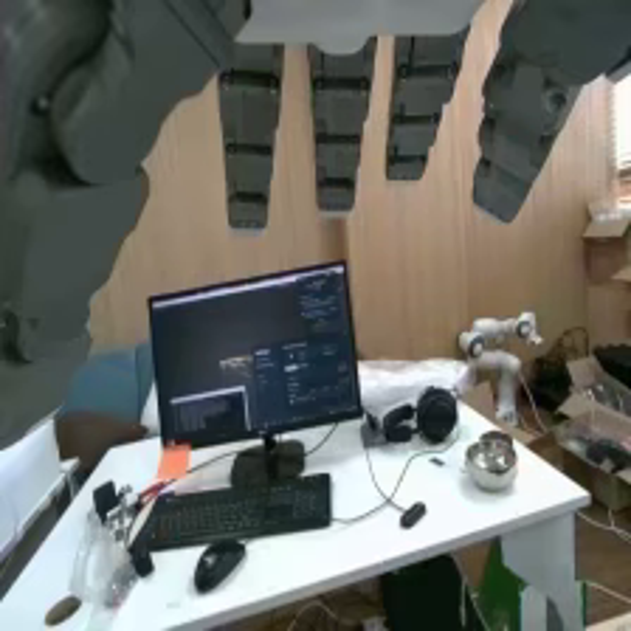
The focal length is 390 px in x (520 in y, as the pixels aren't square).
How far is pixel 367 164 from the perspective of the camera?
2599 millimetres

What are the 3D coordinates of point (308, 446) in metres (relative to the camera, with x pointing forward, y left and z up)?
(1.114, 0.032, -0.288)

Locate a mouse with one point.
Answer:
[218,564]

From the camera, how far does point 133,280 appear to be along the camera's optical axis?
2.497 meters

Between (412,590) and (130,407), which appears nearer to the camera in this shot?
(412,590)

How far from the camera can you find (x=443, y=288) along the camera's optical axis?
2.778 m

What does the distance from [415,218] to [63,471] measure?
227.3 cm

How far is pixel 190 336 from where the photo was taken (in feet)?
3.340

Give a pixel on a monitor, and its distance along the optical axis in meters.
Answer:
[257,353], 1.023 meters

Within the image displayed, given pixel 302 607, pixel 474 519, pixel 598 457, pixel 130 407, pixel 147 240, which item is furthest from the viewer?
pixel 147 240

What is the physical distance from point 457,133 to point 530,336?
118.2cm

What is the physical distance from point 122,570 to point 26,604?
0.642 ft

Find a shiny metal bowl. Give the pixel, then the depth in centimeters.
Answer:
(491,460), 85.4 centimeters

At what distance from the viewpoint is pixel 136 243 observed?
8.142ft

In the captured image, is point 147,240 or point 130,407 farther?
point 147,240

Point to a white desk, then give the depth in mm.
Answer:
(401, 556), 719 mm

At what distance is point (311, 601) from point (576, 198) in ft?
9.594

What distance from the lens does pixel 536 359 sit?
297.5cm

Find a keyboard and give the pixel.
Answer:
[240, 511]

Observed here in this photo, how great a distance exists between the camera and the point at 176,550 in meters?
0.807

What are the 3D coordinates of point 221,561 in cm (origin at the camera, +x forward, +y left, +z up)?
(70.9, 18.2, -34.5)

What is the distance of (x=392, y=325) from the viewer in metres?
2.710
